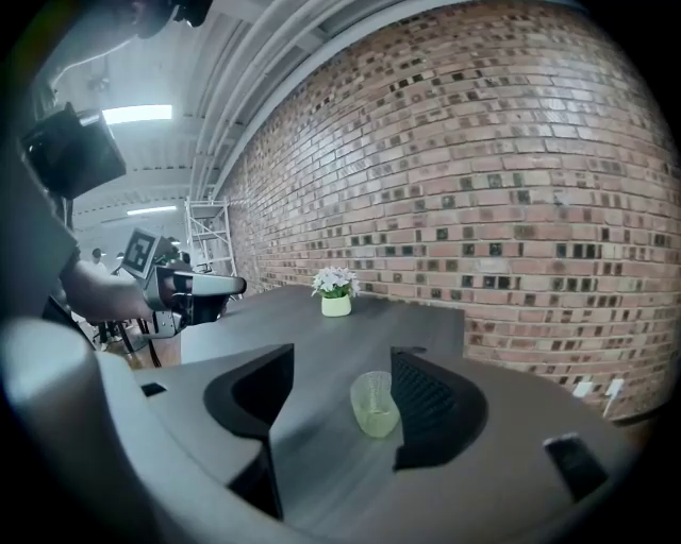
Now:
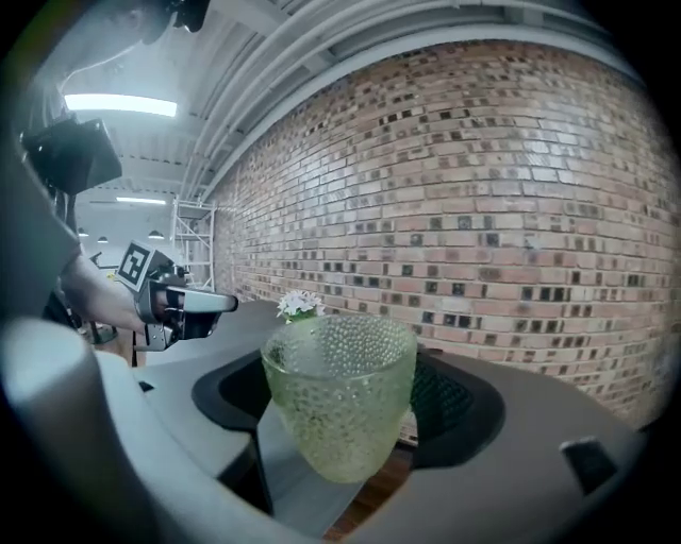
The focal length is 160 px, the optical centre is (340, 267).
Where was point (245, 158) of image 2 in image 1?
[250, 148]
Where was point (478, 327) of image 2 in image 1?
[517, 288]
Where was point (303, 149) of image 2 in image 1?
[312, 126]
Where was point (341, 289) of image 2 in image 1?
[372, 262]
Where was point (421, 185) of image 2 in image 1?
[446, 146]
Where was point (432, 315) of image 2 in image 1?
[471, 278]
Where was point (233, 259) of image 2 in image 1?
[254, 250]
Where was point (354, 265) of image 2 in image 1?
[384, 235]
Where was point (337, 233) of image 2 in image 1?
[362, 205]
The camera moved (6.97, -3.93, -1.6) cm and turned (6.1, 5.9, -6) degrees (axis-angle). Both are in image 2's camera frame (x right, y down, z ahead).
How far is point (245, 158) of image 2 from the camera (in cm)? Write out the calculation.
Match in image 1: (250, 148)
Lens distortion: too large to triangulate
Depth ≈ 145.2 cm
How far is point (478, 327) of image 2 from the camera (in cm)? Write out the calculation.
Match in image 1: (517, 288)
Lens distortion: too large to triangulate
Depth ≈ 46.1 cm
